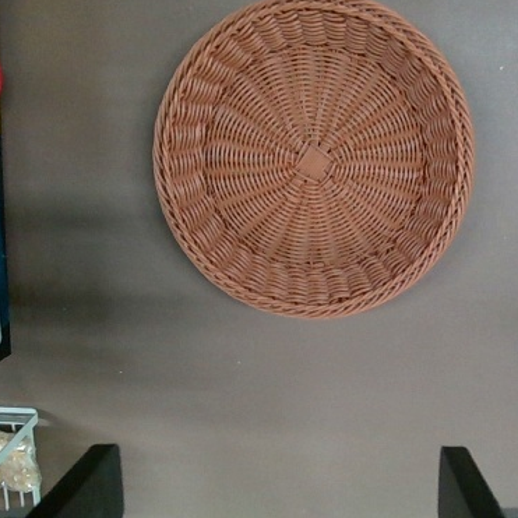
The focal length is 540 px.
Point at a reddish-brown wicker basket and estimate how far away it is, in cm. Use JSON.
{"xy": [314, 154], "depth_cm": 52.7}
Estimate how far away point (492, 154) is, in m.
0.543
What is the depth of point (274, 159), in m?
0.531
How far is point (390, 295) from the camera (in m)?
0.527
